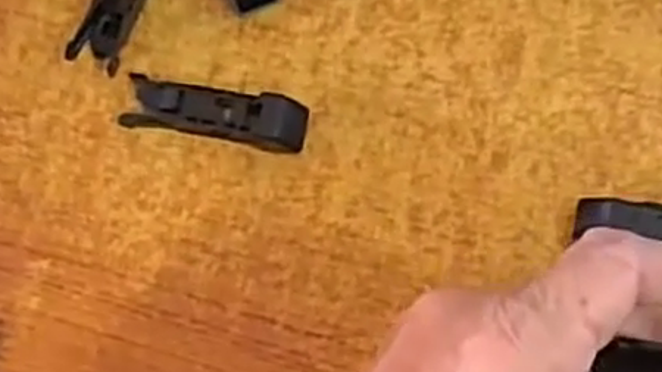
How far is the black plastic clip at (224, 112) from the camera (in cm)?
36.3
